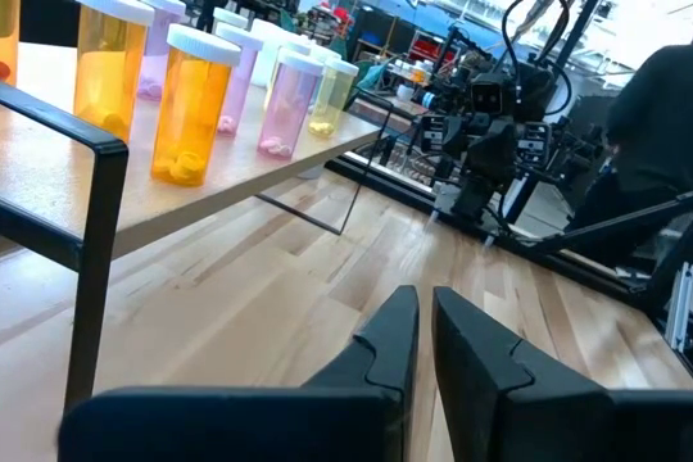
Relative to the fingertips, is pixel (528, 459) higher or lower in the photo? Lower
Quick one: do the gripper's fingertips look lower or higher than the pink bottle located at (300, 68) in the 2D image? Lower
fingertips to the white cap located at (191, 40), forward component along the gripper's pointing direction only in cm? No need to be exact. Approx. 7 cm
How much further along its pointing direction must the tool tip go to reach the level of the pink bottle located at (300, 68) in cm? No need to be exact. Approx. 16 cm
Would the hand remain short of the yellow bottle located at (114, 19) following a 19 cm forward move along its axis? Nope
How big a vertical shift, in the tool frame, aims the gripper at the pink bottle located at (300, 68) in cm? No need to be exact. Up 6 cm
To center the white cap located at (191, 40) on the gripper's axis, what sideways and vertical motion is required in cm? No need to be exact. Left 8 cm, up 7 cm
